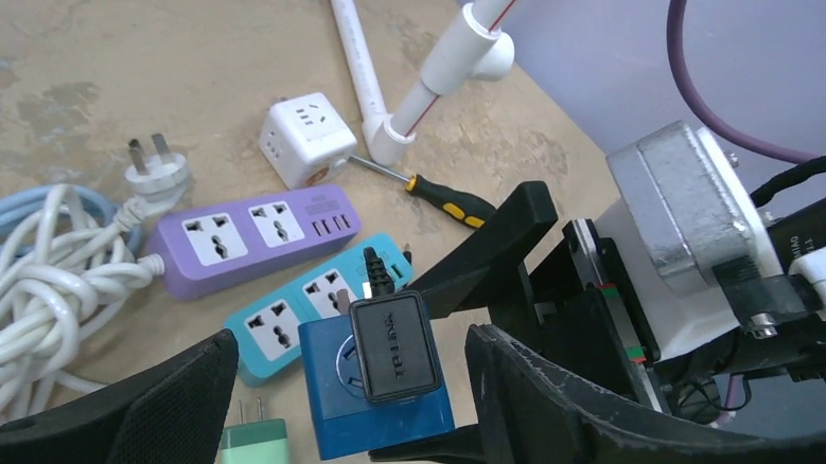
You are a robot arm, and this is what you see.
(1) Which way does the purple power strip travel if it's shoved inward, toward the photo's middle, left or right?
Solution: Right
(2) Should the camera swing right or left to carry the purple power strip away from the centre of the view?
Solution: Right
(3) If each half of the frame held a separate inventory, which half's inventory, right or left, would be missing the adapter plug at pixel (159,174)?
Solution: Right
